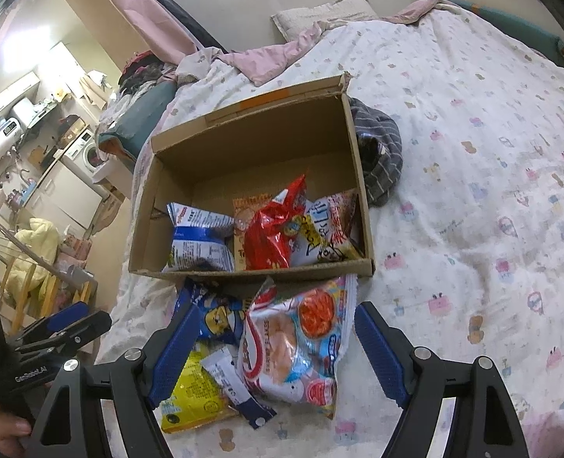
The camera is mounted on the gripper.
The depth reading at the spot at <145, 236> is 29.0 centimetres.
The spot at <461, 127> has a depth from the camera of 27.4 centimetres.
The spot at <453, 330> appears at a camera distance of 16.3 centimetres.
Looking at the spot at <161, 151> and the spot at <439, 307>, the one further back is the spot at <161, 151>.
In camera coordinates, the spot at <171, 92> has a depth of 72.7 centimetres.
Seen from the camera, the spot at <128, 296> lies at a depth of 38.4 centimetres.
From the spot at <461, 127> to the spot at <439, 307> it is 28.6 centimetres.
